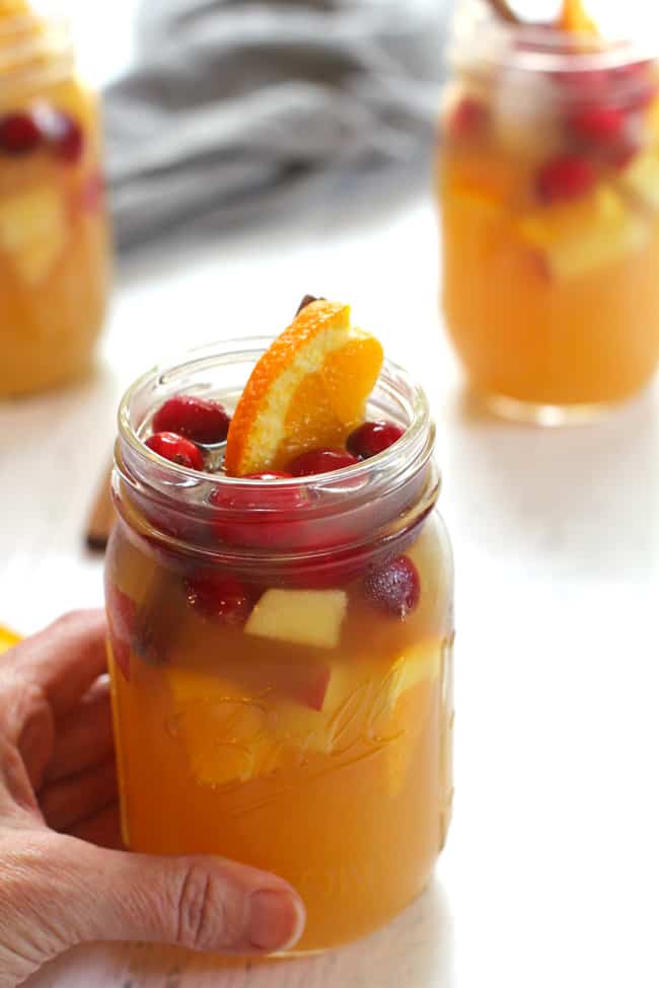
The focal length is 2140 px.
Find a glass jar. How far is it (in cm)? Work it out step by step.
Position in the image: (283, 659)
Edges: (227, 345), (339, 942)
Span in the image = sqrt((339 - 227)^2 + (942 - 345)^2) = 607 px
Actual span: about 13.8 cm
Distance from the camera = focal length * actual span / span in the image = 2140 * 13.8 / 607 = 48.7 cm
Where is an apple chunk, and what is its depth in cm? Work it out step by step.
Position in the image: (585, 233)
Edges: (522, 240), (648, 226)
Span in the image = sqrt((648 - 522)^2 + (240 - 226)^2) = 127 px
Actual span: about 4.2 cm
Distance from the camera = focal length * actual span / span in the image = 2140 * 4.2 / 127 = 70.8 cm
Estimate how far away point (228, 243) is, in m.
0.899
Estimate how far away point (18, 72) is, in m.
0.717
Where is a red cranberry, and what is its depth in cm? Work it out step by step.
Position in the image: (258, 513)
Edges: (212, 523), (305, 504)
Span in the image = sqrt((305 - 212)^2 + (523 - 504)^2) = 95 px
Actual span: about 2.1 cm
Distance from the camera = focal length * actual span / span in the image = 2140 * 2.1 / 95 = 47.3 cm
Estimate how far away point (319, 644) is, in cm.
47.1
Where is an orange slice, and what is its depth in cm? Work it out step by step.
Position in the image: (304, 390)
Edges: (235, 475), (353, 327)
Span in the image = sqrt((353 - 235)^2 + (475 - 327)^2) = 189 px
Actual span: about 4.2 cm
Distance from the camera = focal length * actual span / span in the image = 2140 * 4.2 / 189 = 47.6 cm
